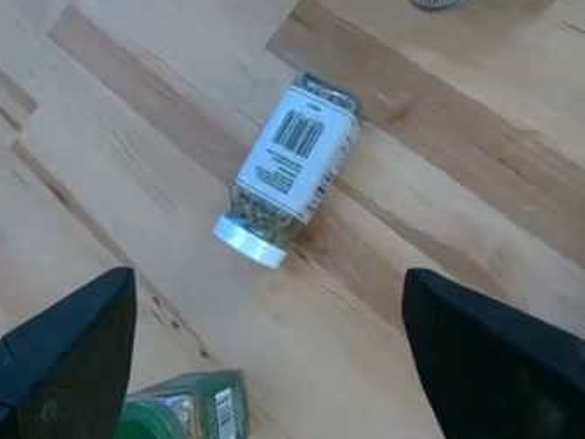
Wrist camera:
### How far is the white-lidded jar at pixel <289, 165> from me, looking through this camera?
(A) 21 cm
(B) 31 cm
(B)

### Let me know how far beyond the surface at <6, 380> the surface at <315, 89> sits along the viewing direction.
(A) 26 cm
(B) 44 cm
(A)

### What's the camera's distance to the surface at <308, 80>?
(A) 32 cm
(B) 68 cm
(A)

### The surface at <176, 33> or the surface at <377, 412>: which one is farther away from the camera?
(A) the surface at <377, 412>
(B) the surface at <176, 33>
(B)

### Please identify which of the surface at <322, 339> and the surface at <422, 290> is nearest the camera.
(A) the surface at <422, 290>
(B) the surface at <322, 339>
(A)

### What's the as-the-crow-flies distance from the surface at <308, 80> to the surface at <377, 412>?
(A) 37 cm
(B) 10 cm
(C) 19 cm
(C)

